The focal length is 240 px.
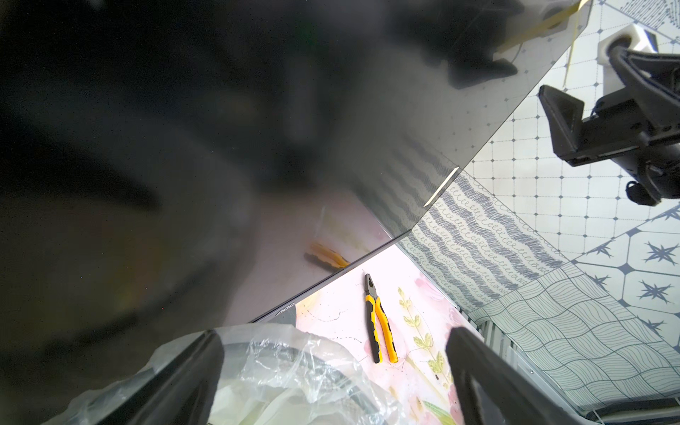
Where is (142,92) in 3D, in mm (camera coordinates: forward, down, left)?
(58, -26, 47)

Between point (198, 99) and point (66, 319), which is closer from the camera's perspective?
point (198, 99)

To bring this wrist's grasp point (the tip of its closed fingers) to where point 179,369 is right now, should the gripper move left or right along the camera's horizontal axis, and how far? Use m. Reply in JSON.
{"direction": "left", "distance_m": 0.048}

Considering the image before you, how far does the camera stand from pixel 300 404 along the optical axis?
165mm

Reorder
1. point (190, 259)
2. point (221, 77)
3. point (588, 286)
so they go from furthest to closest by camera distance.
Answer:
1. point (588, 286)
2. point (190, 259)
3. point (221, 77)

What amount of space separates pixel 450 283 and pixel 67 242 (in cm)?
82.7

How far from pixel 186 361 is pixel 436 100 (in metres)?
0.182

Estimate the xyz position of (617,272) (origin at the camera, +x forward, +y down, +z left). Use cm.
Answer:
(49.7, 12.8, -58.8)

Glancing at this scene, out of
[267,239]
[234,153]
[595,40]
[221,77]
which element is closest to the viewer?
[221,77]

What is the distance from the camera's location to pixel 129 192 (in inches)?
2.84

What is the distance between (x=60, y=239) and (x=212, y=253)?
0.055 meters

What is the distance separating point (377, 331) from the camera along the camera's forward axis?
49.9cm

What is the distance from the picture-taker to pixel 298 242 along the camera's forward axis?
175 millimetres

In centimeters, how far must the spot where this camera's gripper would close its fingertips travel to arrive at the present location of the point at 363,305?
47.0

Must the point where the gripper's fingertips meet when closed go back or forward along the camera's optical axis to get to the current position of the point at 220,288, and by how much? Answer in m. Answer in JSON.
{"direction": "forward", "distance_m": 0.053}

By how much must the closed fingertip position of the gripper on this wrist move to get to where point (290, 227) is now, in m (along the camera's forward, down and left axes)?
(0.057, -0.038, 0.029)

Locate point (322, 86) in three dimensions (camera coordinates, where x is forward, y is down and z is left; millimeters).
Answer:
(91, -43, 5)

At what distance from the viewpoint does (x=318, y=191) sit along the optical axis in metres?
0.143

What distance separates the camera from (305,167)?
4.71 inches

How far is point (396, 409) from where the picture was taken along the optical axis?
0.523 feet

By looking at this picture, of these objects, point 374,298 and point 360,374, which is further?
point 374,298

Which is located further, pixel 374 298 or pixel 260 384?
pixel 374 298

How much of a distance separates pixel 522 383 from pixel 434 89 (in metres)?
0.140

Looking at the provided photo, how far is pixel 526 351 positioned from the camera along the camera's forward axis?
661 millimetres

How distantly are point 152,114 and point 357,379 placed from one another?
178 millimetres

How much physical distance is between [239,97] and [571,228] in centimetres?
70.9

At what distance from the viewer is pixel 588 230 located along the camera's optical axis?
50.4 cm
